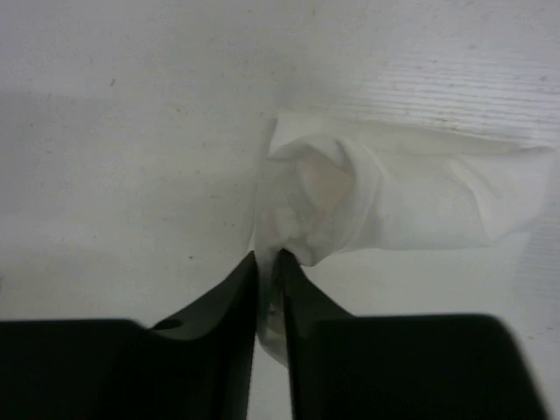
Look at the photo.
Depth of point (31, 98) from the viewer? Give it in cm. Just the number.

26.4

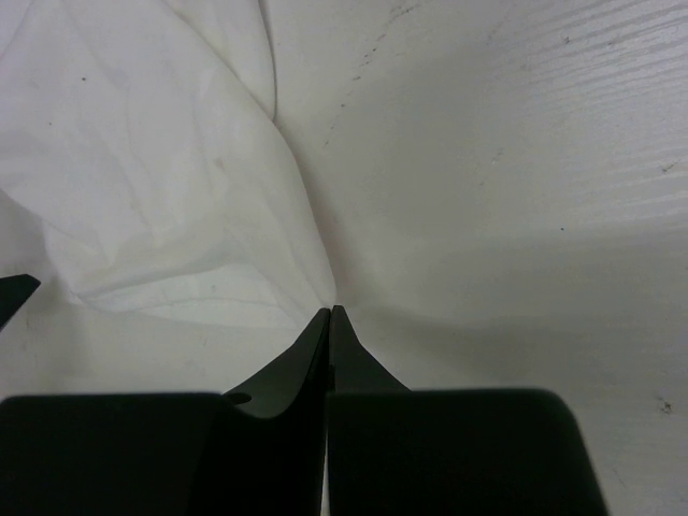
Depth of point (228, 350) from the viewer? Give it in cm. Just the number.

24.7

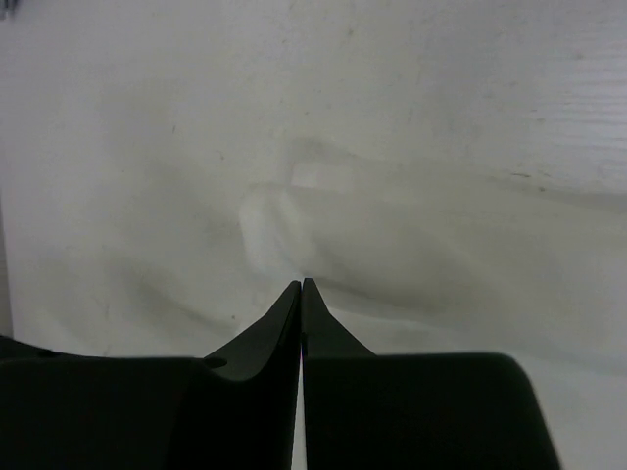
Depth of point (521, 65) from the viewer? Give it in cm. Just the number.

14.2

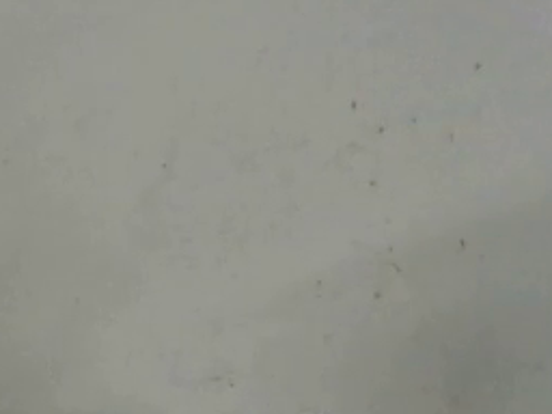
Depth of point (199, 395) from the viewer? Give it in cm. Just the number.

33.6

